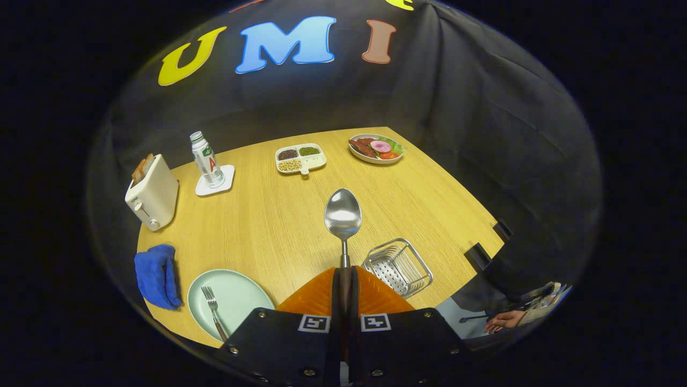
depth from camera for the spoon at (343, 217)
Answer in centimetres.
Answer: It's roughly 17.4cm from the lens.
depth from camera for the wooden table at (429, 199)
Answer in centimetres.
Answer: It's roughly 45.3cm from the lens.
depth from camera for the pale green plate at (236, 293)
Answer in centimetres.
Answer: It's roughly 21.6cm from the lens.
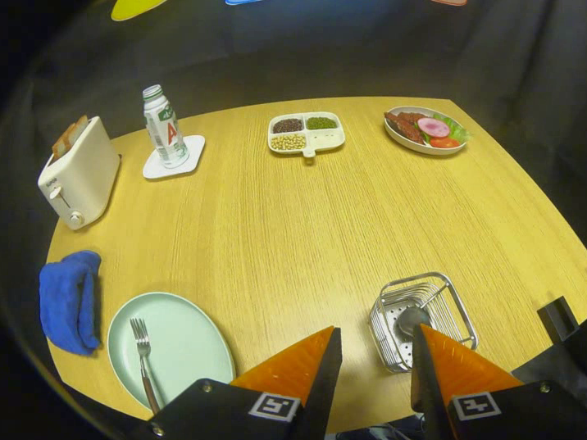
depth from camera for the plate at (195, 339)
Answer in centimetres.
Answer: It's roughly 28.3cm from the lens.
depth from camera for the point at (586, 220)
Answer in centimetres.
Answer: It's roughly 36.7cm from the lens.
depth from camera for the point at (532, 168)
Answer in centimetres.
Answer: It's roughly 55.6cm from the lens.
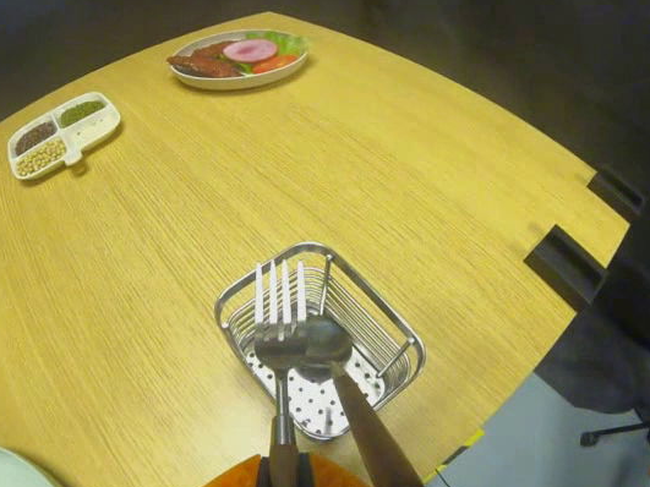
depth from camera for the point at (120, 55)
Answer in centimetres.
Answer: It's roughly 59.5cm from the lens.
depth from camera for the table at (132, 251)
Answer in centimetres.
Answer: It's roughly 32.4cm from the lens.
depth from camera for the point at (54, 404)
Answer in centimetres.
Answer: It's roughly 22.9cm from the lens.
